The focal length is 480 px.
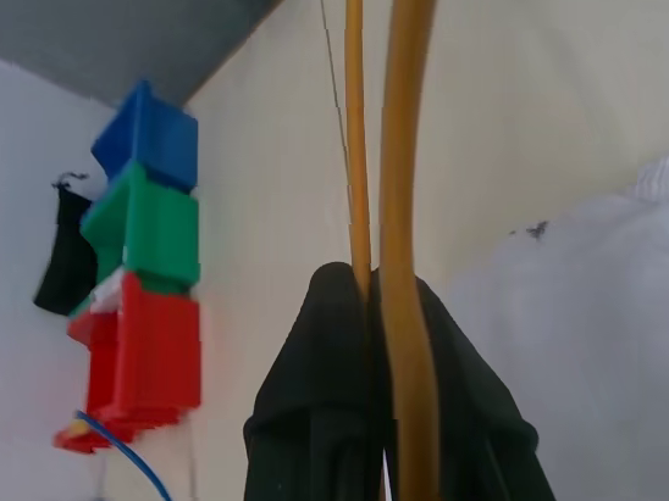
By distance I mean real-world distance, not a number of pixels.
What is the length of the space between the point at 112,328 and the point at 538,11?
48.6 centimetres

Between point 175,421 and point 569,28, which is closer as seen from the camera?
point 569,28

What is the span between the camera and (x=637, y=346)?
174 mm

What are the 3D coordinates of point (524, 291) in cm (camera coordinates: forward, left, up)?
(21.3, -8.3, -1.8)

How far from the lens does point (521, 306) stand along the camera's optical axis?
0.211 meters

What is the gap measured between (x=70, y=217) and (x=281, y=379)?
0.649 meters

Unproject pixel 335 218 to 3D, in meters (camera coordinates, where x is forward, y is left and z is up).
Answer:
(0.354, 0.000, 0.023)

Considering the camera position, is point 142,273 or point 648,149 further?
point 142,273

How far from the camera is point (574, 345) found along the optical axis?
0.622 ft

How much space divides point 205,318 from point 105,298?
0.100 meters

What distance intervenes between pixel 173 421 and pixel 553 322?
357 mm

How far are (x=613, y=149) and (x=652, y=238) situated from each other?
0.160 feet

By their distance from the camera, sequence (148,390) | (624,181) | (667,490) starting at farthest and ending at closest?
1. (148,390)
2. (624,181)
3. (667,490)

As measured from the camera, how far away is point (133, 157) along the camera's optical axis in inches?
20.46

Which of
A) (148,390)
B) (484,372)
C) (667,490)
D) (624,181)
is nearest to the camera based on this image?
(484,372)

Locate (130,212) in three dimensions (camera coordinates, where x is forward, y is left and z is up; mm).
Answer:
(488, 209, 39)

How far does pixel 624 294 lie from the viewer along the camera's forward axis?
0.184m

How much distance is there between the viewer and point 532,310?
8.12 inches

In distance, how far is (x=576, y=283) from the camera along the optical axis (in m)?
0.199

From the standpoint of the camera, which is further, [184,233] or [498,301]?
[184,233]

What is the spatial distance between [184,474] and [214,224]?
0.240m

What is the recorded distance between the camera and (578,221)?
212mm

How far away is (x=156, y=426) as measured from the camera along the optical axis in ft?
1.419
